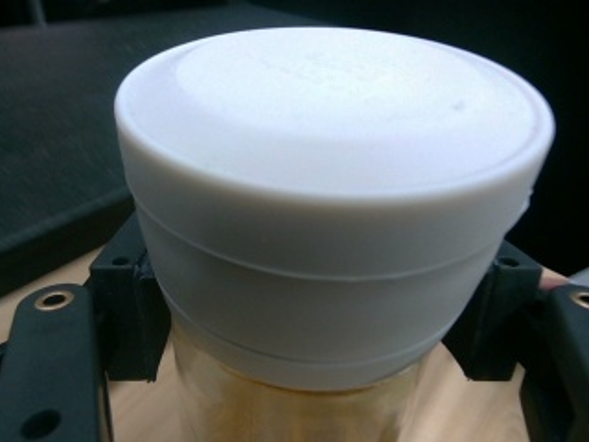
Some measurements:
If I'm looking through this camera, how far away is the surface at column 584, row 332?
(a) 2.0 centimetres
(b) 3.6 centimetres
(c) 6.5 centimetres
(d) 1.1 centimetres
c
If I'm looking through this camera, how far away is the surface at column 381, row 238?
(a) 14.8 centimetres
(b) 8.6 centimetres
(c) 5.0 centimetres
c
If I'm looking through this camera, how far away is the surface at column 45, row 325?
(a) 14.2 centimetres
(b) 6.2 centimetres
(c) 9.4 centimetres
b
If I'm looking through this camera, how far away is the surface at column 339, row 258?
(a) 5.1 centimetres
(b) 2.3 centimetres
a
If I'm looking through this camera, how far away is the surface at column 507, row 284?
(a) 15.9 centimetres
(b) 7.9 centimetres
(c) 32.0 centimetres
b
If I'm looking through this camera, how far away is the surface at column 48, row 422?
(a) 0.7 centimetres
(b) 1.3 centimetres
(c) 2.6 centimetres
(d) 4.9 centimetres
d
